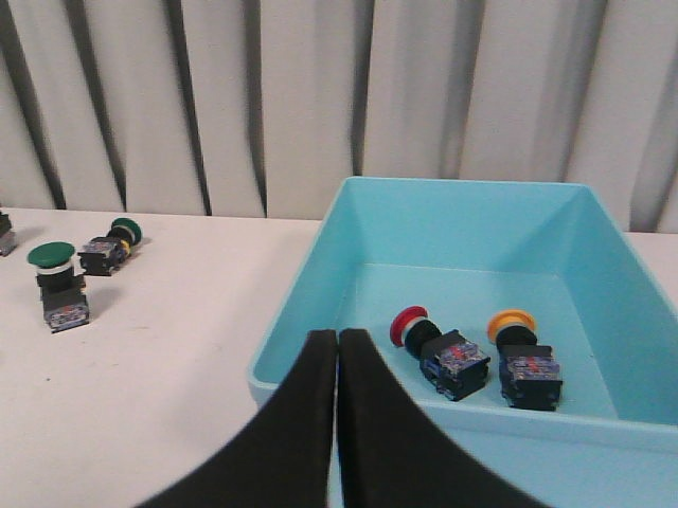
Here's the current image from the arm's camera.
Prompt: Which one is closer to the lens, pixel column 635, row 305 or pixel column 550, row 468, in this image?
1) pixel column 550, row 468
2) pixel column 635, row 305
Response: 1)

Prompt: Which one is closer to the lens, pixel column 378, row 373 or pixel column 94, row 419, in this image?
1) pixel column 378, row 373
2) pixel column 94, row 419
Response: 1)

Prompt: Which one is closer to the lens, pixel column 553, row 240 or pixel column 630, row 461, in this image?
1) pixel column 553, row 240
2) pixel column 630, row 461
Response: 2)

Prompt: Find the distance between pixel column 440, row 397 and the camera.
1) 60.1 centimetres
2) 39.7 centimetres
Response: 2)

